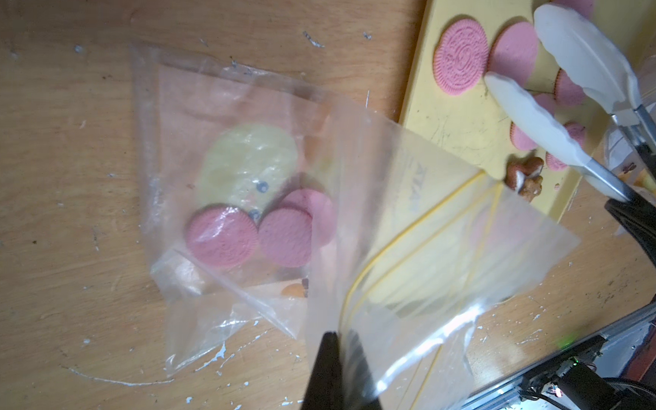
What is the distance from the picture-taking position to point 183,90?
0.133m

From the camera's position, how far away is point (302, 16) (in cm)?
13.6

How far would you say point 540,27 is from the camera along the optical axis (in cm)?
17.3

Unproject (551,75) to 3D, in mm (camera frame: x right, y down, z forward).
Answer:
(187, -101, 205)

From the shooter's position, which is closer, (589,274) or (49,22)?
(49,22)

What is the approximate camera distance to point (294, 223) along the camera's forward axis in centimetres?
17.9

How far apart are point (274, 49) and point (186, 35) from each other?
4.2cm

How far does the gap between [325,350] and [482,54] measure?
0.205 meters

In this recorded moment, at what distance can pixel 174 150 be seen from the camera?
5.60 inches

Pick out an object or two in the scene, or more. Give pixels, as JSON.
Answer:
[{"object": "clear bag", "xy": [239, 128]}]

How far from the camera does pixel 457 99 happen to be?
0.609 feet

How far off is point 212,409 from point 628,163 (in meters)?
0.521

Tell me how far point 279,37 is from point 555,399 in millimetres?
686

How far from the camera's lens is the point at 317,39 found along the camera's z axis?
0.468 ft

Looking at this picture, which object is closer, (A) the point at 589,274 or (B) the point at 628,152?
(B) the point at 628,152

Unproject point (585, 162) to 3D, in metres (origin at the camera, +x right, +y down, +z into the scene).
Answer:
(0.165, -0.026, 0.157)

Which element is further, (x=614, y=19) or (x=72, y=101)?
(x=614, y=19)

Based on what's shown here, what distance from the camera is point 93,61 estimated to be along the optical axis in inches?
4.64
